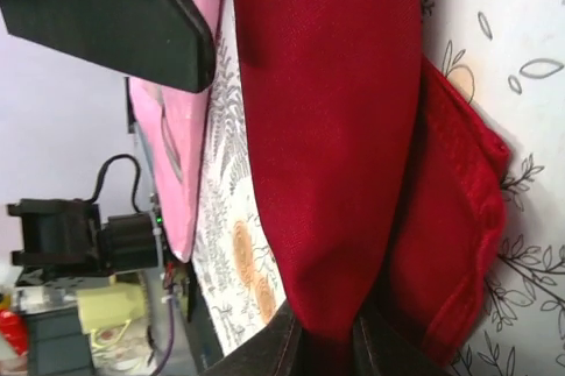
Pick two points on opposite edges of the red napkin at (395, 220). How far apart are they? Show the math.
Physical size ≈ 5.5 cm
Edge pixels: (267, 237), (502, 206)
Size in pixels = √((502 - 267)² + (237 - 206)²) = 237 px
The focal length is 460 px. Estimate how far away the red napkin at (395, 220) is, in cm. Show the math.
Depth = focal length · physical size / size in pixels = 460 · 5.5 / 237 = 10.7 cm
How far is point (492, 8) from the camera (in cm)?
9.5
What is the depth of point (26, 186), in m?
0.72
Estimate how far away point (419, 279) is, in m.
0.11
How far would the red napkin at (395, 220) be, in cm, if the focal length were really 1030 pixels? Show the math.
Depth = focal length · physical size / size in pixels = 1030 · 5.5 / 237 = 23.9 cm
